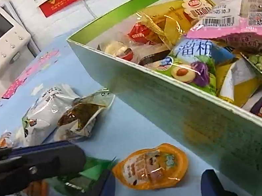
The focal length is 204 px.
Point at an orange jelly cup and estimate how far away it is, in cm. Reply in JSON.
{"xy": [150, 168], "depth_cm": 12.8}
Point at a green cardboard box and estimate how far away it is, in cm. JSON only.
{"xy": [198, 120], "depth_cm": 9.6}
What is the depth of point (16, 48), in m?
0.574
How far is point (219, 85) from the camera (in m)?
0.124
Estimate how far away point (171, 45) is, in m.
0.197
